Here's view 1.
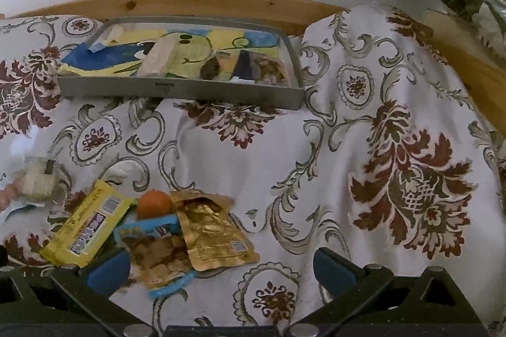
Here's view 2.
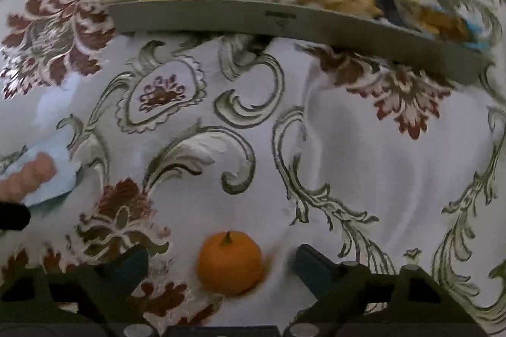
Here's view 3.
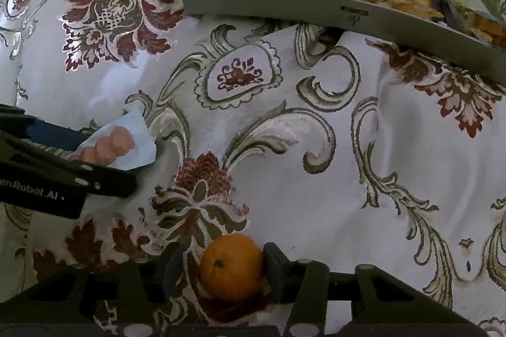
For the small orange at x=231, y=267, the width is 3 centimetres.
